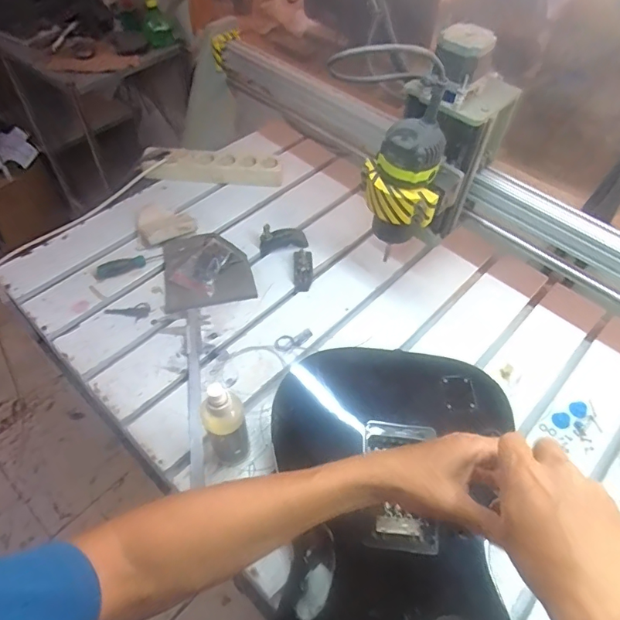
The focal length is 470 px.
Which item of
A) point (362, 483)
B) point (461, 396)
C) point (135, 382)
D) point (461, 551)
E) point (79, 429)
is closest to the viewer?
point (362, 483)

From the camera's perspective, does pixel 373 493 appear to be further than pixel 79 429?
No

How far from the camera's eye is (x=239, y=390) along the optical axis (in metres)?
0.690

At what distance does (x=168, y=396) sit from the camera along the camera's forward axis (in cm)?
68.4

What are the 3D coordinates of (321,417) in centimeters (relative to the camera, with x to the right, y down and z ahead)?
(1.4, 13.6, 59.3)

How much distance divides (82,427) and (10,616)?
54.26 inches

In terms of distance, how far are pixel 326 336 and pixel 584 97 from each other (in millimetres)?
747

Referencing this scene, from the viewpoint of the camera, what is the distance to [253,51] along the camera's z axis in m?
0.889

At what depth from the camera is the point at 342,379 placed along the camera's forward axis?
24.73 inches

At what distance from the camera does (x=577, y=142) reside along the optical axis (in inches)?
39.04

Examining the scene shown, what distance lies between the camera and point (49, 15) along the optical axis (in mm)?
1420

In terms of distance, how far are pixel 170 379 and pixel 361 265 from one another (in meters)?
0.385

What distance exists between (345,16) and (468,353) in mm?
986

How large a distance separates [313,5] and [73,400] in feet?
4.725

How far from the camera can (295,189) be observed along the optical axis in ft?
3.150

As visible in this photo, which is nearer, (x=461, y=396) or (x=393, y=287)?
(x=461, y=396)

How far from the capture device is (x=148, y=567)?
34.5 centimetres

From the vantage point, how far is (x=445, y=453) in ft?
1.369

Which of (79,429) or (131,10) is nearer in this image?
(131,10)

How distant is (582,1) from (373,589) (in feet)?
3.494

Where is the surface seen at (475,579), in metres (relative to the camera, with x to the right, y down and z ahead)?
(0.176, 0.286, 0.495)

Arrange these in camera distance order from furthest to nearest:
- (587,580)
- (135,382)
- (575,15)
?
(575,15)
(135,382)
(587,580)

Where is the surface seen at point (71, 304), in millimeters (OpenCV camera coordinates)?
(-395, -8, 772)
